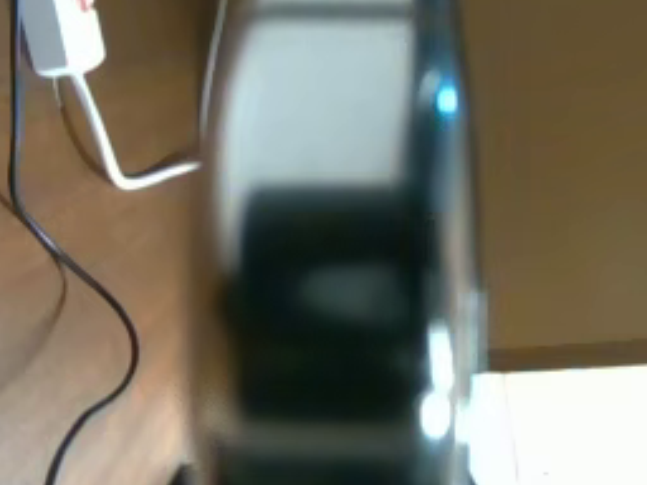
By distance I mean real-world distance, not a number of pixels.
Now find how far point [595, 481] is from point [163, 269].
229.8 centimeters.

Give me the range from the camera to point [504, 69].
83.9 centimeters.

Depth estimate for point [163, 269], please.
68.4 centimeters.

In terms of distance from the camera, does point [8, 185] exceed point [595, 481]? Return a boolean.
False

